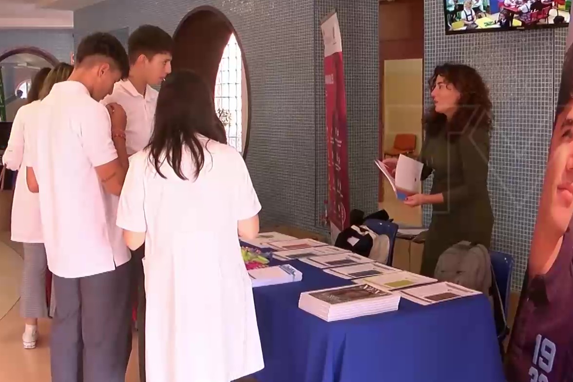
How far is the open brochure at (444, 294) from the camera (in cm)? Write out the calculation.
Opposite edges: (397, 292), (481, 293)
True size ≈ 31.0 cm
Size in the image = sqrt((481 - 397)^2 + (293 - 292)^2) = 84 px
Focal length ≈ 680 px
Depth = focal length * true size / size in the image = 680 * 31.0 / 84 = 251.0 cm
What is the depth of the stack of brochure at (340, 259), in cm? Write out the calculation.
Opposite edges: (298, 258), (372, 261)
True size ≈ 32.8 cm
Size in the image = sqrt((372 - 298)^2 + (261 - 258)^2) = 74 px
Depth = focal length * true size / size in the image = 680 * 32.8 / 74 = 301.4 cm
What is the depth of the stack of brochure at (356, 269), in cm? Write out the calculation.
Opposite edges: (324, 271), (397, 269)
True size ≈ 30.7 cm
Size in the image = sqrt((397 - 324)^2 + (271 - 269)^2) = 73 px
Depth = focal length * true size / size in the image = 680 * 30.7 / 73 = 286.0 cm
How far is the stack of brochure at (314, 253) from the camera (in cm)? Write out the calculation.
Opposite edges: (273, 258), (347, 250)
True size ≈ 34.6 cm
Size in the image = sqrt((347 - 273)^2 + (258 - 250)^2) = 74 px
Depth = focal length * true size / size in the image = 680 * 34.6 / 74 = 317.9 cm
